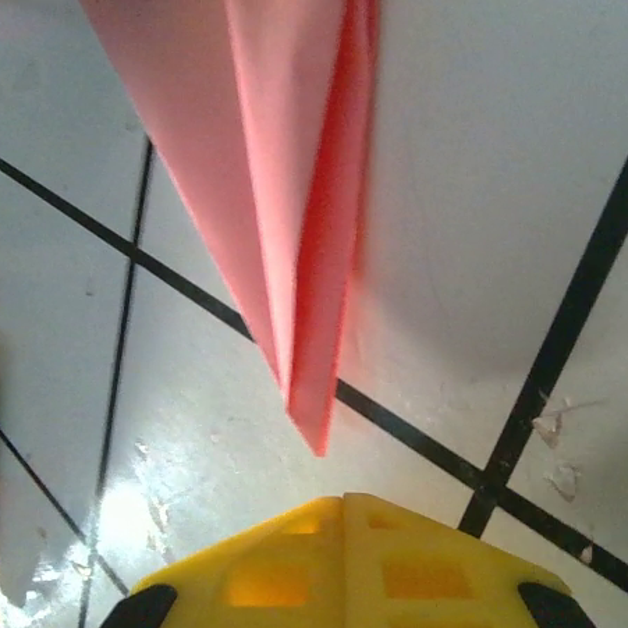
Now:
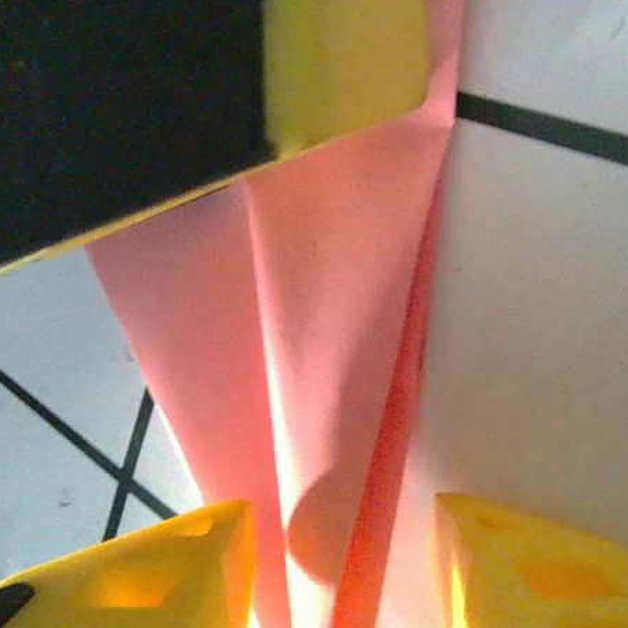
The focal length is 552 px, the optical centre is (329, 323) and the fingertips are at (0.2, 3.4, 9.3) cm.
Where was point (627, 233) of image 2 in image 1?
out of view
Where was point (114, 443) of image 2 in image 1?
[122, 220]
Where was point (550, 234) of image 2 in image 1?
out of view
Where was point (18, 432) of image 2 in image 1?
[51, 235]
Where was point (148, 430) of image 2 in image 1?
[146, 195]
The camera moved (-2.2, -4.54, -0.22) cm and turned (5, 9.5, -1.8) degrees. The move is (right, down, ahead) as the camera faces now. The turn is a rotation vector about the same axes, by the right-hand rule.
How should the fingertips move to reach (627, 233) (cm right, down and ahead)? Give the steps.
In image 1: out of view, so can't triangulate
Depth ~ 7.7 cm
Right of the camera = (x - centre x) * depth / focal length = (627 - 329) * 7.7 / 552 = 4.2 cm
Down from the camera = (y - centre y) * depth / focal length = (233 - 323) * 7.7 / 552 = -1.3 cm
From the fingertips = (right, down, depth) - fingertips = (4.2, -1.3, 7.7) - (0.2, 3.4, 9.3) = (4.0, -4.7, -1.6) cm
If I closed now, would that point be between the fingertips? no
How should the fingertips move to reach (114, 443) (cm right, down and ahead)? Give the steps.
In image 1: (122, 220)
Lens distortion: small
Without the rotation = (122, 220) rotated by (-5, -9.5, 1.8) degrees = (16, 255)
Parallax in y = 255 - 443 = -188 px
Pixels from centre = 255 - 323 = -68 px
Depth = (focal length * move down - pixels from centre * move ahead) / parallax = (552 * (-4.54) - (-68) * (-0.22)) / (-188) = (-2506.08 - 14.96) / (-188) = -2521.04 / (-188) = 13.4 cm
Right of the camera = (x - centre x) * depth / focal length = (114 - 329) * 13.4 / 552 = -5.2 cm
Down from the camera = (y - centre y) * depth / focal length = (443 - 323) * 13.4 / 552 = 2.9 cm
From the fingertips = (right, down, depth) - fingertips = (-5.2, 2.9, 13.4) - (0.2, 3.4, 9.3) = (-5.4, -0.5, 4.1) cm
If I closed now, would that point be between the fingertips? no
